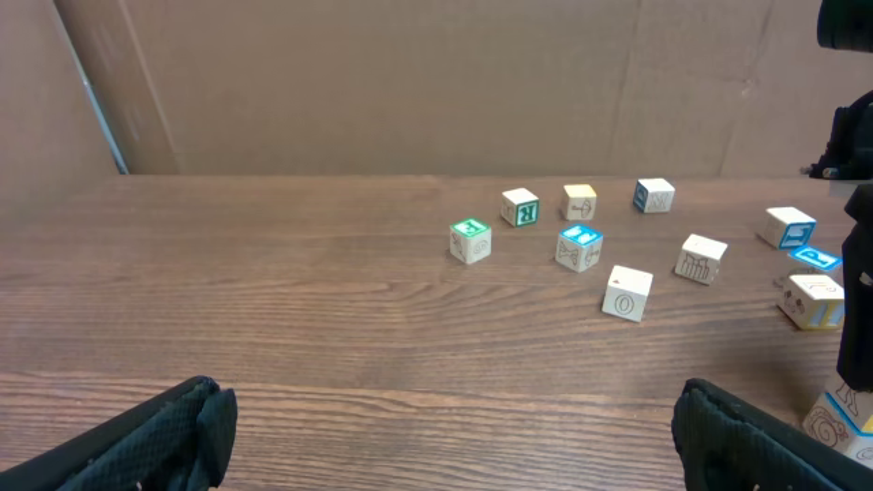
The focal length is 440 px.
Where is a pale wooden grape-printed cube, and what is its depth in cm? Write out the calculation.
Location: (629, 285)
Edge pixels: (621, 317), (633, 270)
Size in the image = √((633 − 621)² + (317 − 270)²) = 49 px
True size ≈ 3.9 cm
Depth = focal length × true size / size in the image = 440 × 3.9 / 49 = 35.0 cm
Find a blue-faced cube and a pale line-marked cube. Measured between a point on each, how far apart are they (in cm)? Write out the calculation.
Blue-faced cube: at (789, 225), depth ≈ 41.8 cm
Pale line-marked cube: at (471, 231), depth ≈ 42.0 cm
Gap across the image ≈ 30.4 cm
Depth gap = 42.0 − 41.8 = 0.2 cm
Straight-line distance = √(gap across the image² + depth gap²) = √(30.4² + 0.2²) = 30.4 cm
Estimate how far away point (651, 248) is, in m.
0.44
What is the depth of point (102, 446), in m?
0.07
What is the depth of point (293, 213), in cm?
53.4
